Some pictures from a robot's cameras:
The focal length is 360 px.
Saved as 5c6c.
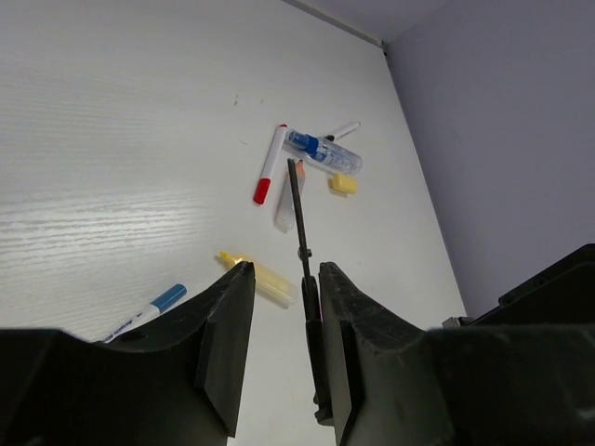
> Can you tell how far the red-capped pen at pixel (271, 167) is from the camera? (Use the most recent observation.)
Approximately 42.5 cm.
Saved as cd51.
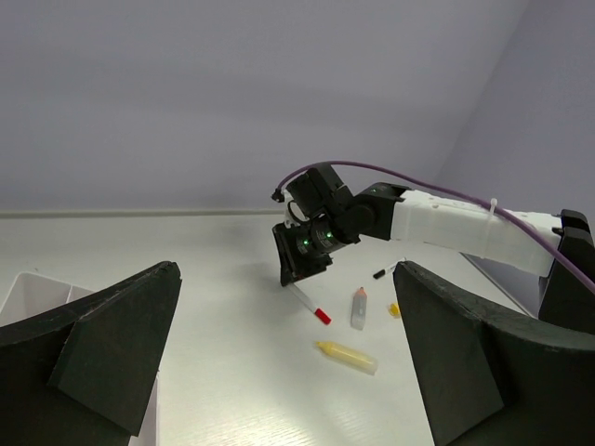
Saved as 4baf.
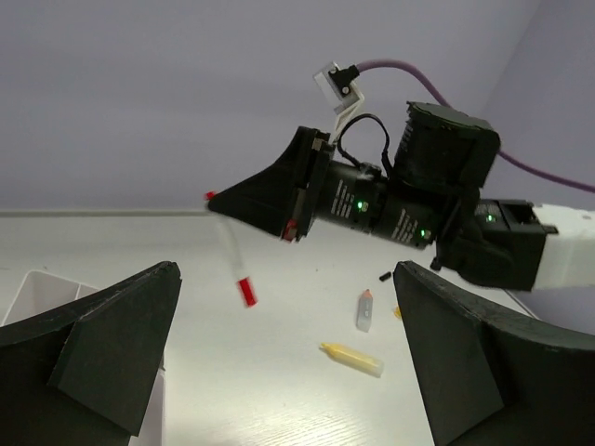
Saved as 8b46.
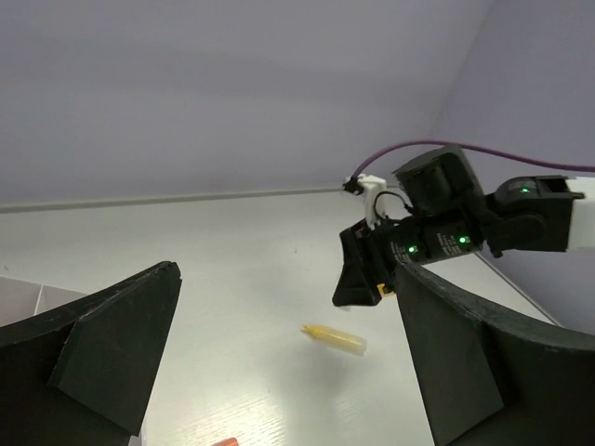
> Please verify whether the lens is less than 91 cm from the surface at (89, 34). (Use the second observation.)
Yes.
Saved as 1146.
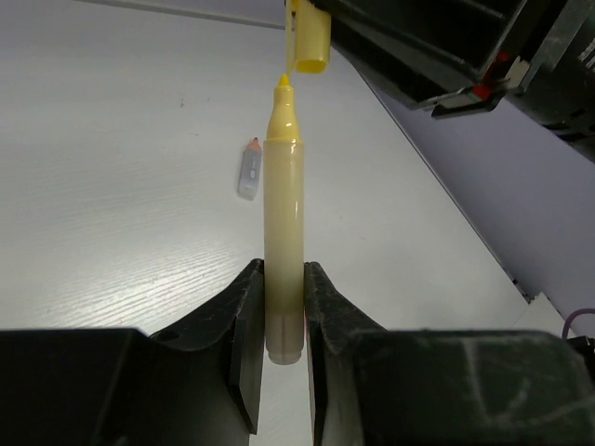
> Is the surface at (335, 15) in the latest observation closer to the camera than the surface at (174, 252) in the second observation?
Yes.
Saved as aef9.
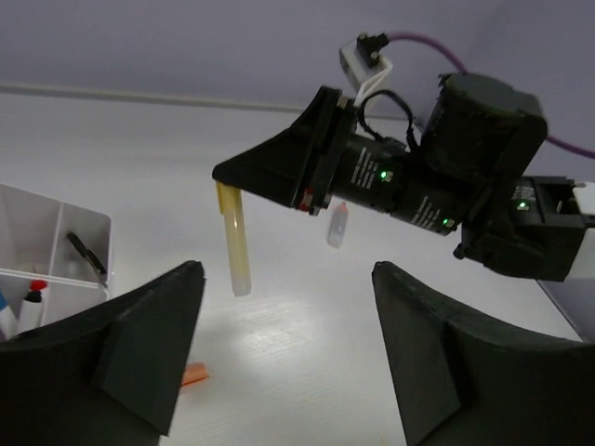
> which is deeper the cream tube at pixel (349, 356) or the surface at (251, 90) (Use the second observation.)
The surface at (251, 90).
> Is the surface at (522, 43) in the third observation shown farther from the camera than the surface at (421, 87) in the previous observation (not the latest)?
Yes.
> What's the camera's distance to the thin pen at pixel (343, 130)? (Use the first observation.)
Approximately 56.3 cm.
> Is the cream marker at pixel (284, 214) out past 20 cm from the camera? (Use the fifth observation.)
No.
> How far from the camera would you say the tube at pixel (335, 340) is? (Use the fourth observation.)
Approximately 56.6 cm.
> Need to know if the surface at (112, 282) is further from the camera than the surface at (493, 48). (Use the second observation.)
No.
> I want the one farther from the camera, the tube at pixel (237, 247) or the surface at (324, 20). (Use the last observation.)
The surface at (324, 20).
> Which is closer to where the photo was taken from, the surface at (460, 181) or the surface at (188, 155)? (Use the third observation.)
The surface at (460, 181).
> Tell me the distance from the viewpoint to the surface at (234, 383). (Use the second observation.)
Approximately 48.5 cm.
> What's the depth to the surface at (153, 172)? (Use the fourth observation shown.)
Approximately 73.6 cm.
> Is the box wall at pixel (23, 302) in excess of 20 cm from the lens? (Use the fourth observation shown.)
Yes.
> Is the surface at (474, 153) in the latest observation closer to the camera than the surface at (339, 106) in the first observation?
Yes.
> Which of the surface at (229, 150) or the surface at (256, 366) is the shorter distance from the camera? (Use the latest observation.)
The surface at (256, 366).
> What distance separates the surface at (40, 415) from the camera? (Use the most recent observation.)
Approximately 6.3 cm.
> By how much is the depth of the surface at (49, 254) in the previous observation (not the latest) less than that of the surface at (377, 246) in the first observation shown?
24.0 cm.
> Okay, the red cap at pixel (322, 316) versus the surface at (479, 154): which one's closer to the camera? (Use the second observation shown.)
The red cap at pixel (322, 316).
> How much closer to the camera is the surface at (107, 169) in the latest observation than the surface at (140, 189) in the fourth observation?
21.6 cm.
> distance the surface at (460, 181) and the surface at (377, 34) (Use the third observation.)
Approximately 56.7 cm.
